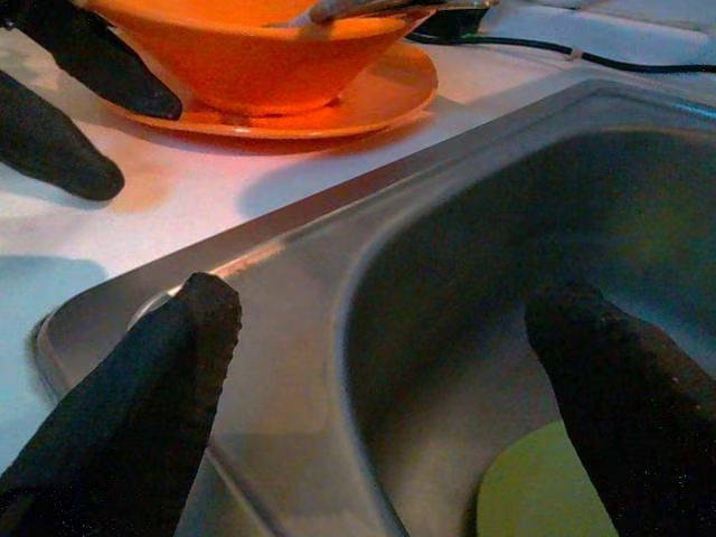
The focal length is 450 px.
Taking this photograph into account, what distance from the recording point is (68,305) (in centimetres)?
13.4

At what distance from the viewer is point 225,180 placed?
0.679 feet

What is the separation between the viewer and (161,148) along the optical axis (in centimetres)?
22.8

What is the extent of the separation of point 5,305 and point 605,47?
0.468 meters

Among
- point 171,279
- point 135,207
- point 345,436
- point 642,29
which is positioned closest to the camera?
point 345,436

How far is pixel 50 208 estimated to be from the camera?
182mm

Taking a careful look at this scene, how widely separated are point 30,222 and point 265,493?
5.81 inches

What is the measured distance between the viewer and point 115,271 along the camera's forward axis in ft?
0.510

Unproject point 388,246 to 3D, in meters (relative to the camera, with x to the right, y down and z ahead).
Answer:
(0.014, -0.008, 0.188)

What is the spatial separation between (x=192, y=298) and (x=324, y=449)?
5.2cm

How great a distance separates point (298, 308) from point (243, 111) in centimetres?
13.9

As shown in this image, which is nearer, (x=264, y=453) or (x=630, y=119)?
(x=264, y=453)

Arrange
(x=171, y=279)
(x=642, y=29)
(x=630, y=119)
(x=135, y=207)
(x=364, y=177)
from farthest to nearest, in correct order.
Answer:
(x=642, y=29) > (x=630, y=119) > (x=364, y=177) > (x=135, y=207) > (x=171, y=279)

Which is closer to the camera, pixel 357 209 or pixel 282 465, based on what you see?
pixel 282 465

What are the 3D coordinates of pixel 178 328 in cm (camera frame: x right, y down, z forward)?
(-3.0, 1.0, 7.5)

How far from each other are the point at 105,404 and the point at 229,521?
0.050 meters

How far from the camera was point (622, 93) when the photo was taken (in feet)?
1.121

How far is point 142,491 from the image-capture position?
64 millimetres

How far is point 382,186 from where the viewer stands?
209 millimetres

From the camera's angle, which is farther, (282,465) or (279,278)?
(279,278)

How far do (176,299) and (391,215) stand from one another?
0.410 ft

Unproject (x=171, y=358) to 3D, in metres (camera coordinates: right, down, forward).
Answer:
(-0.029, 0.015, 0.070)

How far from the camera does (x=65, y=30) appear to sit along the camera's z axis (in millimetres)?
200
